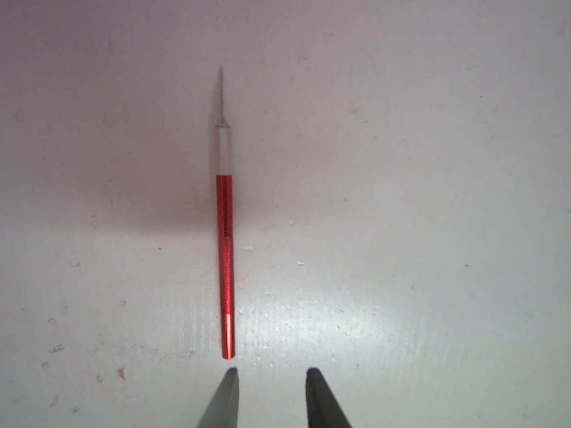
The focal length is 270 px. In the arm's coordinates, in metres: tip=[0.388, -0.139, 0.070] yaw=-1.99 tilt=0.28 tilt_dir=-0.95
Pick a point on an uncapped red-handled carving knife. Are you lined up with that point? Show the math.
Uncapped red-handled carving knife: pixel (225, 263)
Where the gripper would land: (257, 307)
Gap right in the image: about -0.017 m
Gap up in the image: about 0.025 m
Image right, in the arm's axes = (cos(yaw), sin(yaw)) = (cos(-1.99), sin(-1.99)) = (-0.407, -0.913)
Image up, in the arm's axes = (-sin(yaw), cos(yaw)) = (0.913, -0.407)
Move = gap right * image right + gap up * image up = -0.017 * (-0.407, -0.913) + 0.025 * (0.913, -0.407) = (0.030, 0.005) m
Goal = tip + move = (0.388, -0.139) + (0.030, 0.005) = (0.418, -0.134) m
Distance to move = sqrt(0.030^2 + 0.005^2) = 0.030 m
Lined up (within 0.02 m)? 0.030 >= 0.02, so no
